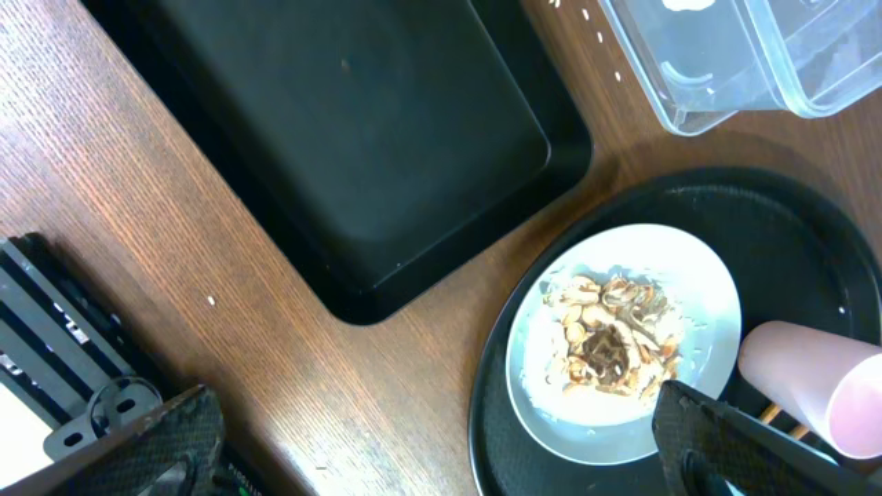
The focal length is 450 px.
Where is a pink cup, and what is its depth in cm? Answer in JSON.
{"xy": [809, 367], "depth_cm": 30.6}
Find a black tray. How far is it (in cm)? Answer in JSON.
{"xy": [378, 116], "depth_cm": 28.2}
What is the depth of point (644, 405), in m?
0.355
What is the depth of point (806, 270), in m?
0.364
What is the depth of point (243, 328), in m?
0.294
